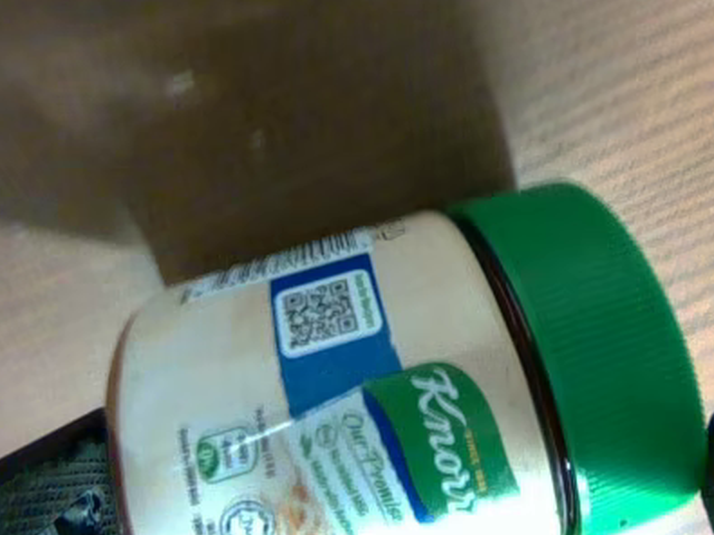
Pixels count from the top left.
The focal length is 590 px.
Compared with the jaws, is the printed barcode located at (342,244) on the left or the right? From what I can see, left.
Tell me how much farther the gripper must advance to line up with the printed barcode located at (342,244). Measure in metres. Around 0.016m to go.
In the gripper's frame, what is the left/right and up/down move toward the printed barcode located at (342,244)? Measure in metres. The gripper should go 0.010m to the left and 0.028m up.
